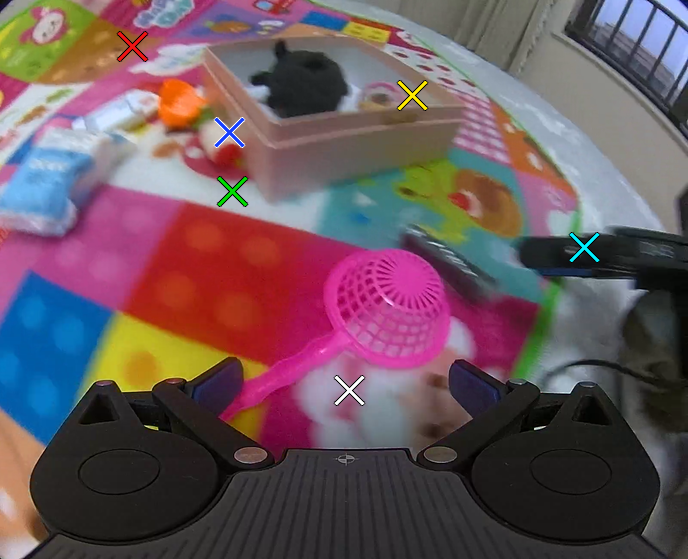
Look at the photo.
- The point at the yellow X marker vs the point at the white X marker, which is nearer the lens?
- the point at the white X marker
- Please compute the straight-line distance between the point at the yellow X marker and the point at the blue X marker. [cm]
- approx. 20.0 cm
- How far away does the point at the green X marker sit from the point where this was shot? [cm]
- approx. 22.3 cm
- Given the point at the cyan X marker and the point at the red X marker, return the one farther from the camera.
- the point at the red X marker
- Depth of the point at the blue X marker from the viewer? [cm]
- approx. 23.1 cm
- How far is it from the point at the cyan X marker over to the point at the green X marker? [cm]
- approx. 23.7 cm
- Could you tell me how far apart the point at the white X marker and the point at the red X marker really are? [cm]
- approx. 66.7 cm
